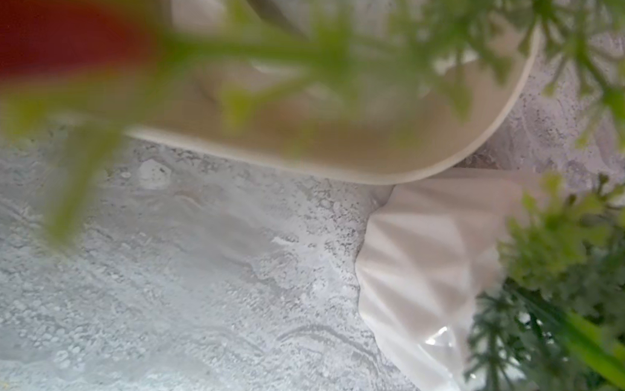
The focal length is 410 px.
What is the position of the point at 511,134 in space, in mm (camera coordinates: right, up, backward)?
(104, 30, -198)

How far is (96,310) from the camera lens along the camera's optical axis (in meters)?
0.157

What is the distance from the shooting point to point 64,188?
0.495ft

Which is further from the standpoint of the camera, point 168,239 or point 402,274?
point 168,239

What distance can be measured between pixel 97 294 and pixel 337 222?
0.091 meters

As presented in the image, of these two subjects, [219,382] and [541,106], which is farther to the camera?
[541,106]

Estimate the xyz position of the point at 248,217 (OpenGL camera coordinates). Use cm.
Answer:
(-2.4, -0.8, -16.8)

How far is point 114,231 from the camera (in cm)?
15.6

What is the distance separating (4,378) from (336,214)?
0.406 ft

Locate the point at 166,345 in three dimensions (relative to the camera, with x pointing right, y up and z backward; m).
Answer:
(-0.053, -0.052, -0.164)

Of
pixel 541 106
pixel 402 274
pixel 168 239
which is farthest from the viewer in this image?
pixel 541 106

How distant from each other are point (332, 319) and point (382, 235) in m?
0.044

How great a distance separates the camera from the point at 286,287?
0.175 m

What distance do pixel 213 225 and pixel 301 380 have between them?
74mm

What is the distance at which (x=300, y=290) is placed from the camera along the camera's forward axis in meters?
0.176

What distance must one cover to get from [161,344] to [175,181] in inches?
2.27

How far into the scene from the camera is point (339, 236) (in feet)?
0.588

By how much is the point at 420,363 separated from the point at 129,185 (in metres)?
0.116

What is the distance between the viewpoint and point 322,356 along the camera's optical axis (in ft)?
0.595

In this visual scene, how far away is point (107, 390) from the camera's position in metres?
0.161

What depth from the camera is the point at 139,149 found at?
6.14 inches

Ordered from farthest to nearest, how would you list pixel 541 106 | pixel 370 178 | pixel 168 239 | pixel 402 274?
pixel 541 106, pixel 168 239, pixel 402 274, pixel 370 178
